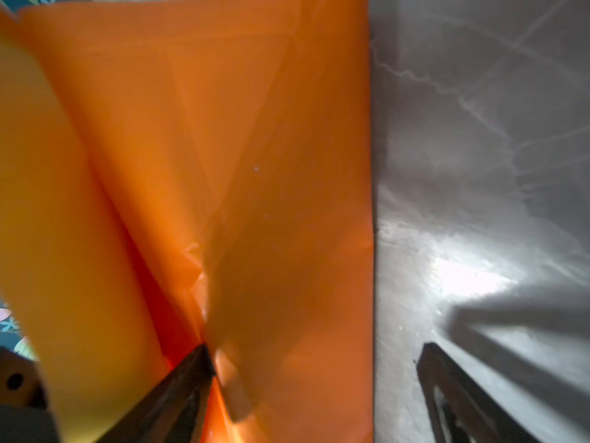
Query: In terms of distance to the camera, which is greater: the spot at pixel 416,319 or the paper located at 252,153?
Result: the spot at pixel 416,319
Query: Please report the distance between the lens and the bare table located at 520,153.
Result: 59 mm
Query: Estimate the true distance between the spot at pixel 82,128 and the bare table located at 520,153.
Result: 114 mm
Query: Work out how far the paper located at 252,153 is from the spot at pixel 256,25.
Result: 31 mm
